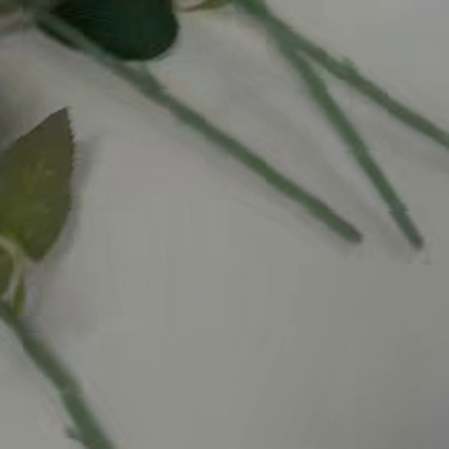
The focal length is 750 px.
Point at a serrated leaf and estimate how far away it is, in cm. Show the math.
Location: (31, 193)
Edge pixels: (24, 251), (34, 127)
Apparent size = √((34 − 24)² + (251 − 127)²) = 124 px
True size ≈ 4.5 cm
Distance from the camera = focal length × true size ÷ apparent size = 750 × 4.5 ÷ 124 = 27.2 cm
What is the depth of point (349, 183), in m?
0.314
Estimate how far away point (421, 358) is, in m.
0.314
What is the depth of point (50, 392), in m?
0.286
